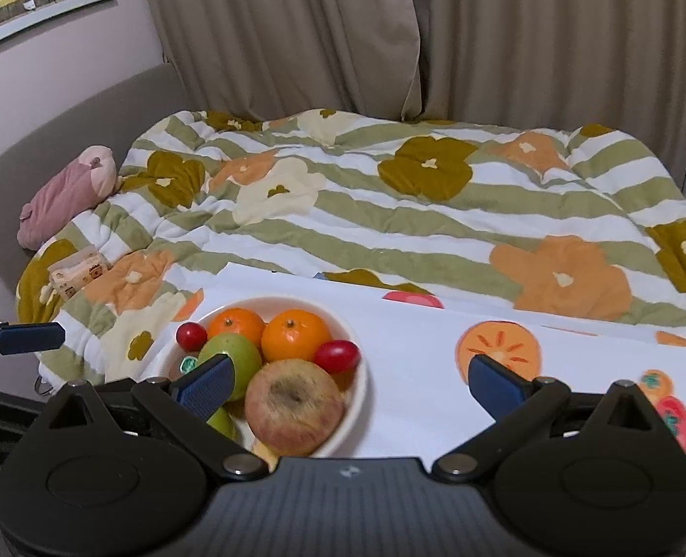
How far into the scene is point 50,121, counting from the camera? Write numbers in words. eight hundred fifty-five millimetres
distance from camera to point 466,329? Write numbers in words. three hundred thirty-eight millimetres
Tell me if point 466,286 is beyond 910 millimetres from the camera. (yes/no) no
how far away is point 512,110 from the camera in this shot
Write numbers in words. one thousand seventy-six millimetres
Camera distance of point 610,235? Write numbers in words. six hundred millimetres
